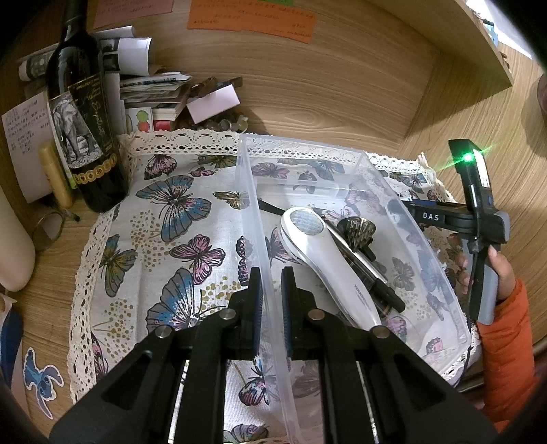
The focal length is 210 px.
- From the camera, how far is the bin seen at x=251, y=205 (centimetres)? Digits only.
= 14.4
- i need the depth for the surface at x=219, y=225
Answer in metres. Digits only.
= 0.213
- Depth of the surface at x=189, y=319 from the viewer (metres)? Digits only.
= 0.144
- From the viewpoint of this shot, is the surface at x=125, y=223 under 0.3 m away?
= yes
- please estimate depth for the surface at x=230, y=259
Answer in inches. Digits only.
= 7.4
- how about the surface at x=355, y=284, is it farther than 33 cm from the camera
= no
